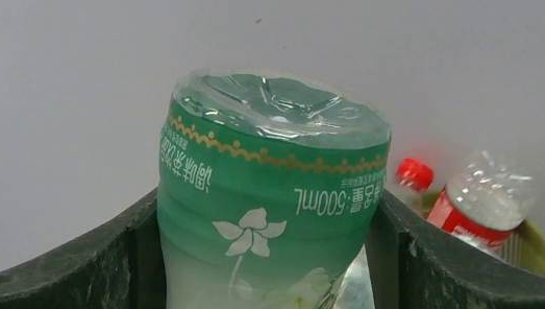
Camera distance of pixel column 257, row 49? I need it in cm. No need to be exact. 39 centimetres
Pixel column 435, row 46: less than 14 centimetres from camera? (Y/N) N
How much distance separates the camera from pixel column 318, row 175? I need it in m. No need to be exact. 0.11 metres
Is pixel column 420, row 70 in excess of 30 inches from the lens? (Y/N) N
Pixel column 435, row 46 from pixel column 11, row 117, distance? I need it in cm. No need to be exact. 44 centimetres
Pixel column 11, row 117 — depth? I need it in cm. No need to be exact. 50 centimetres
